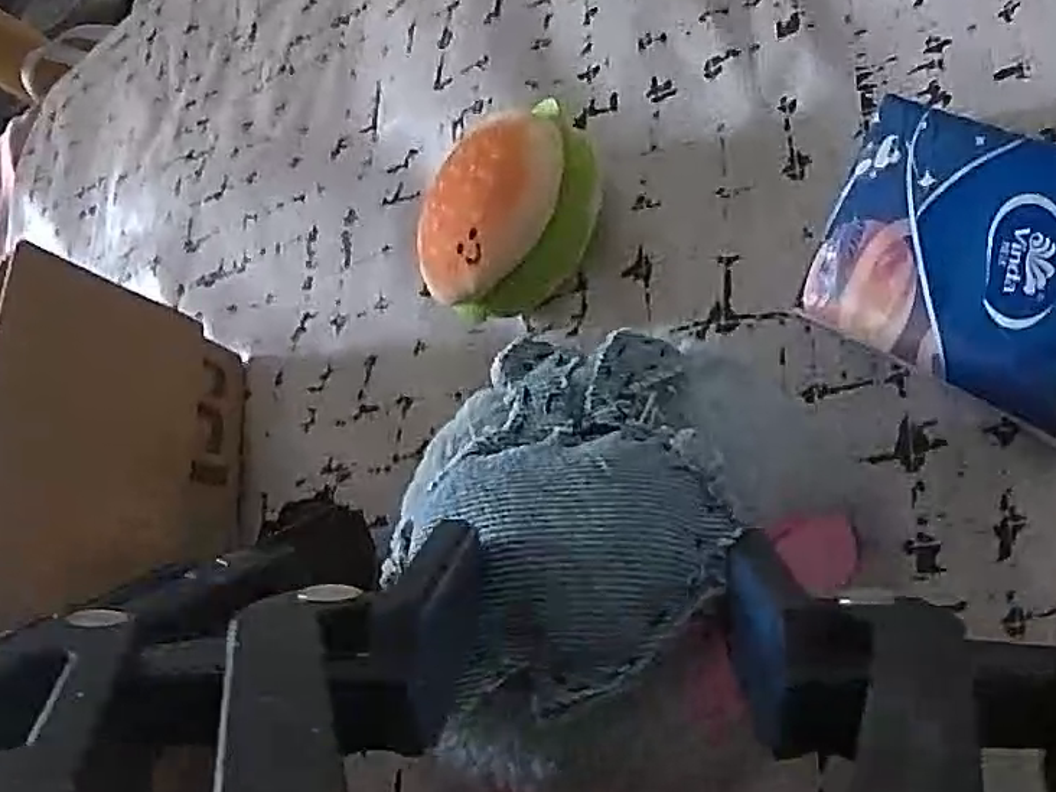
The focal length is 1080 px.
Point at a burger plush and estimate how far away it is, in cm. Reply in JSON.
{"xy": [511, 207], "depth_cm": 26.0}
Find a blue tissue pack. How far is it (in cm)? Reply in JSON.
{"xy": [1007, 266], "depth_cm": 18.2}
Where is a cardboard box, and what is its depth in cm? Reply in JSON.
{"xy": [62, 447], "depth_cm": 27.6}
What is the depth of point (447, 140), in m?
0.343
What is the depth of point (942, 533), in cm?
19.1
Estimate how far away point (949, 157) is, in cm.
19.8
